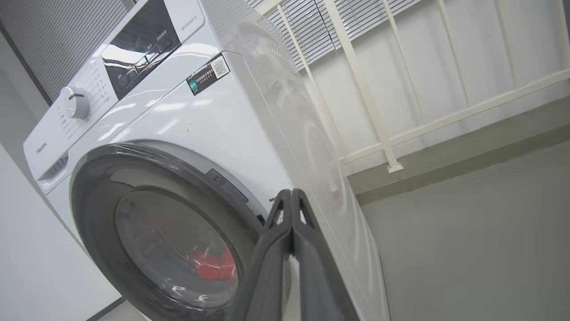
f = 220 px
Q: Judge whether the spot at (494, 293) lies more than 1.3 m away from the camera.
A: no
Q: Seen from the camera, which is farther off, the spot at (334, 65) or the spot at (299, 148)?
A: spot at (334, 65)
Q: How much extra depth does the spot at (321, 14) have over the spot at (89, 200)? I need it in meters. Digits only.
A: 0.569
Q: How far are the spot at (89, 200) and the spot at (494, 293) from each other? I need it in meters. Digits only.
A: 0.941
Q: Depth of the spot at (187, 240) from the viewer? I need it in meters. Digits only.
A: 0.575
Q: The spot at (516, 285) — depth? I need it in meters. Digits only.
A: 0.509
